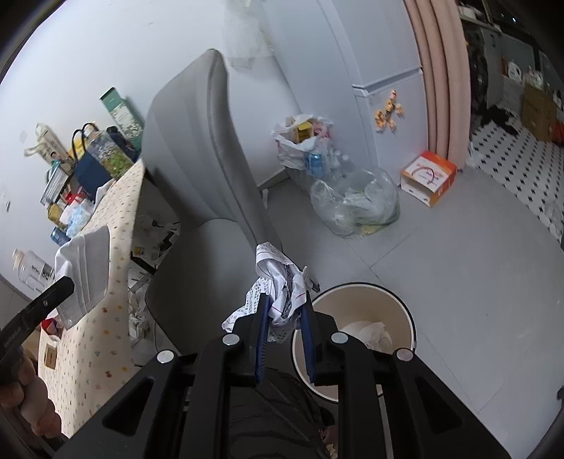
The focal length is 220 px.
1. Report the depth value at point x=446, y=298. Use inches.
Close to 24.7 inches.
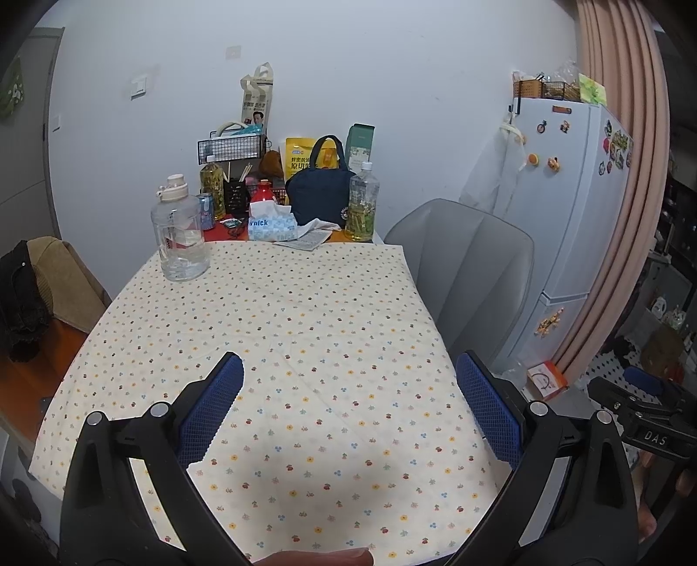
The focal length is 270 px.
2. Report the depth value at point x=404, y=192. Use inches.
Close to 46.0 inches.
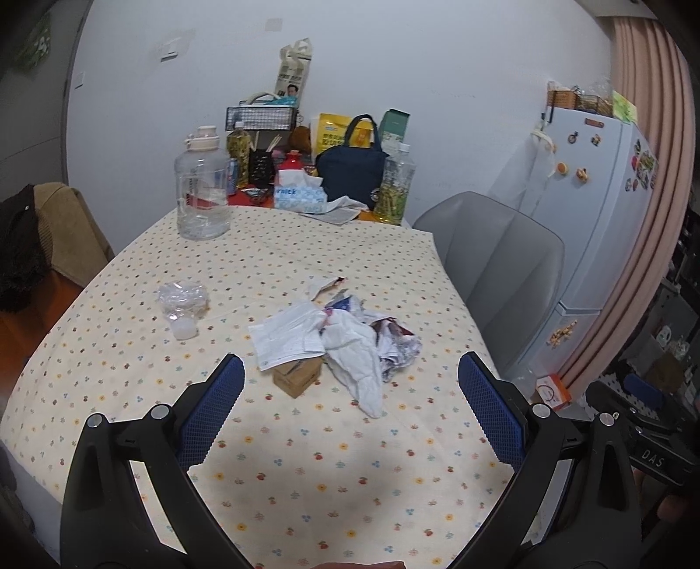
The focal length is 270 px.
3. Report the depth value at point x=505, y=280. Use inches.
Close to 25.0 inches.
